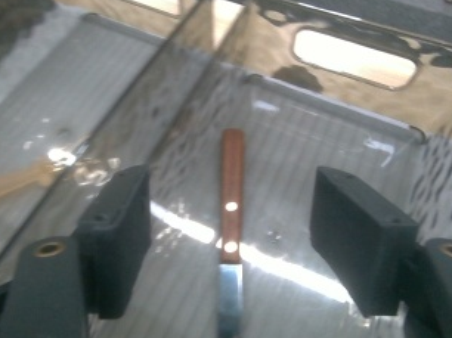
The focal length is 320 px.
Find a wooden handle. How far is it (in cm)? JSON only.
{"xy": [234, 145], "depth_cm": 23.3}
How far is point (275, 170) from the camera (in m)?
0.239
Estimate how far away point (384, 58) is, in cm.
20.5
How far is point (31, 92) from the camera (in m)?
0.284
